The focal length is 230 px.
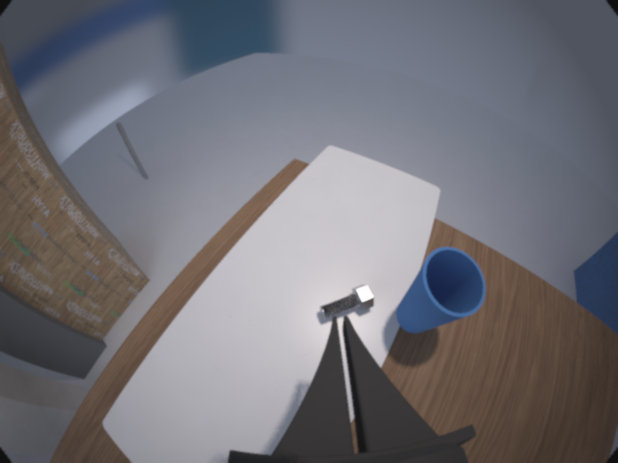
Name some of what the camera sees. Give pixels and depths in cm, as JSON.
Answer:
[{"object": "bolt", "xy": [347, 303], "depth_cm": 23.6}, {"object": "cup", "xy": [446, 286], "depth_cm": 21.0}]

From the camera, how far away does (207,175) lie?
1.597 meters

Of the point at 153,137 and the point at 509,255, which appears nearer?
the point at 509,255

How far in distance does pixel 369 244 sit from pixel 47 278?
1.172m

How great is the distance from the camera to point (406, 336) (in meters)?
0.229

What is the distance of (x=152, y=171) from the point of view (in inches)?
65.92

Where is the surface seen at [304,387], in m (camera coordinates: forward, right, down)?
(0.199, -0.004, 0.156)

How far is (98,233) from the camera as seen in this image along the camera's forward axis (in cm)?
71.0

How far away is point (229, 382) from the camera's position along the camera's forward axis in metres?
0.199

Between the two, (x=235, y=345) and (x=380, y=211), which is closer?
(x=235, y=345)

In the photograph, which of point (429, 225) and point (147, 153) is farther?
point (147, 153)

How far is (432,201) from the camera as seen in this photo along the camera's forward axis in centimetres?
35.0

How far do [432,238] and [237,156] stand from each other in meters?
1.705

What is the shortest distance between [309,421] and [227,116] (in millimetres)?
2641

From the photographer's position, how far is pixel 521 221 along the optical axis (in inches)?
52.90

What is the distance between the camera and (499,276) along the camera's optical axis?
0.869 ft

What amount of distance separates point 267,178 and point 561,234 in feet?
8.758

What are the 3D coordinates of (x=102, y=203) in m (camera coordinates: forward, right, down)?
(1.473, -1.796, -0.248)
